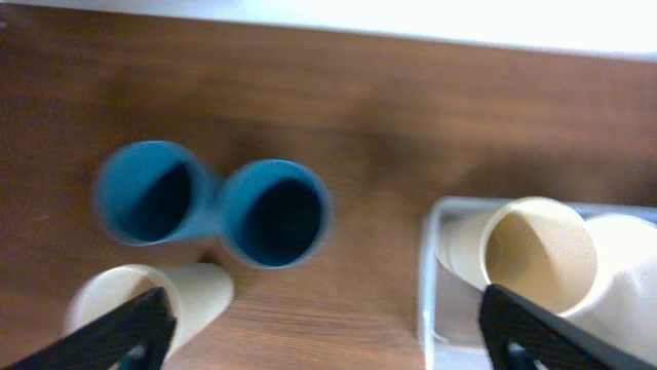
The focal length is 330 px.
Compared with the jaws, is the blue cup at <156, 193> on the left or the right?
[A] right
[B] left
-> [B] left
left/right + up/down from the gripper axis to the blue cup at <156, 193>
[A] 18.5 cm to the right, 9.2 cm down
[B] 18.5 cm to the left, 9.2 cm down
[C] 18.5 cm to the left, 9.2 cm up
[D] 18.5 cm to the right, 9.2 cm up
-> [B] 18.5 cm to the left, 9.2 cm down
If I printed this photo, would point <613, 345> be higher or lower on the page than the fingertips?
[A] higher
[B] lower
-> [B] lower
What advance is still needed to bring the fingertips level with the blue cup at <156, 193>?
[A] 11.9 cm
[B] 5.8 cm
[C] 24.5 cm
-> [C] 24.5 cm
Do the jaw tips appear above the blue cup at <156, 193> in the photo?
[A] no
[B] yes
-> [A] no
